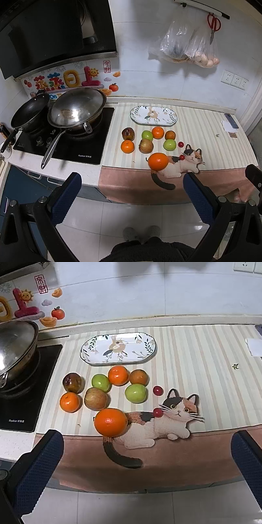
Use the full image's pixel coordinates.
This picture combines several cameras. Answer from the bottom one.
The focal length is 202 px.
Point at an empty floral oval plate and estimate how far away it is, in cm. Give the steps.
Pixel: (148, 347)
Opposite edges: (79, 352), (156, 346)
Size in pixels = √((156 − 79)² + (352 − 346)²) = 77 px
Physical size ≈ 28.5 cm
Distance from the camera = focal length × physical size / size in pixels = 202 × 28.5 / 77 = 74.8 cm
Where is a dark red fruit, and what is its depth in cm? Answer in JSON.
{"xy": [73, 382], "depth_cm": 58.8}
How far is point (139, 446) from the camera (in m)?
0.494
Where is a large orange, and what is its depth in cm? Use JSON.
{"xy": [111, 422], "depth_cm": 48.5}
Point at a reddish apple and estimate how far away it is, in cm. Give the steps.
Pixel: (95, 398)
Opposite edges: (84, 394), (107, 405)
Size in pixels = √((107 − 84)² + (405 − 394)²) = 25 px
Physical size ≈ 7.0 cm
Distance from the camera = focal length × physical size / size in pixels = 202 × 7.0 / 25 = 56.6 cm
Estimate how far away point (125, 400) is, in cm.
59.4
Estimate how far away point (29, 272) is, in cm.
52.6
